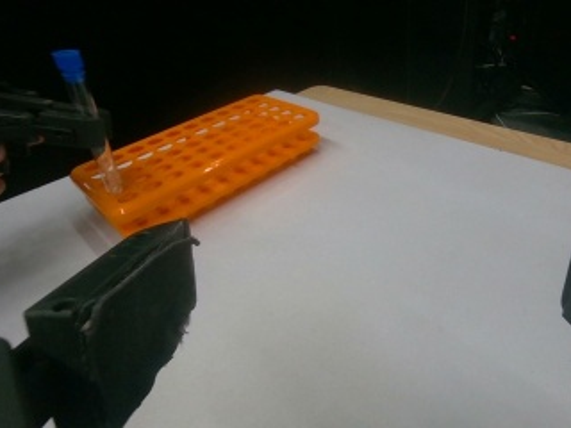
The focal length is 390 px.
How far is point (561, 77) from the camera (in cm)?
158.7
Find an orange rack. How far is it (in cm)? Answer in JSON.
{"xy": [193, 164], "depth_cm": 37.9}
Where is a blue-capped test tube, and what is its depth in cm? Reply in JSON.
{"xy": [66, 57], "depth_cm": 26.9}
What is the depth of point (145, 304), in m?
0.070
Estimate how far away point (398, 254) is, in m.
0.316
